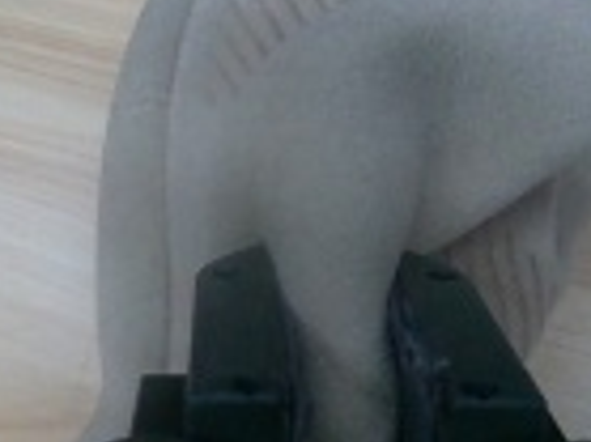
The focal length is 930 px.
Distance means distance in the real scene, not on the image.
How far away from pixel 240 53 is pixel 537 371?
83 mm

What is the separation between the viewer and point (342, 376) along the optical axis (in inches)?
3.81

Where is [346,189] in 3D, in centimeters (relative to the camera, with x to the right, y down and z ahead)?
(0.5, -0.3, 10.5)

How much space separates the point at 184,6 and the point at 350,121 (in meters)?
0.048

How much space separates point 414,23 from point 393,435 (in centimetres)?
5.0

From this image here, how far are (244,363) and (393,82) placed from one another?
0.045m

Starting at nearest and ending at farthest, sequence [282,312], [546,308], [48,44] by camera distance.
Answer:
1. [282,312]
2. [546,308]
3. [48,44]

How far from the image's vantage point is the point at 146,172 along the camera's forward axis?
14.3 centimetres

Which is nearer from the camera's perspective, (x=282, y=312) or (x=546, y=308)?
(x=282, y=312)

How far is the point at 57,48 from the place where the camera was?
0.212 meters

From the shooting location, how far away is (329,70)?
113 millimetres

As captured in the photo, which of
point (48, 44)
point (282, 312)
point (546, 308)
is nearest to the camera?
point (282, 312)

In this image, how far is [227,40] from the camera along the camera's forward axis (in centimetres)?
13.0

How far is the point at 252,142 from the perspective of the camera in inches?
4.67

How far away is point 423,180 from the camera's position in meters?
0.116

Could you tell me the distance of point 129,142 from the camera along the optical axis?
5.80 inches

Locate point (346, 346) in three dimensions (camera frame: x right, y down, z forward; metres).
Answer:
(0.005, 0.013, 0.098)

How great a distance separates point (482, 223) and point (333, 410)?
3.9 centimetres

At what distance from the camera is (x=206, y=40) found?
5.22 inches

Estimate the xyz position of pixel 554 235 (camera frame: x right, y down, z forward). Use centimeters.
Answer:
(3.7, 0.2, 13.6)
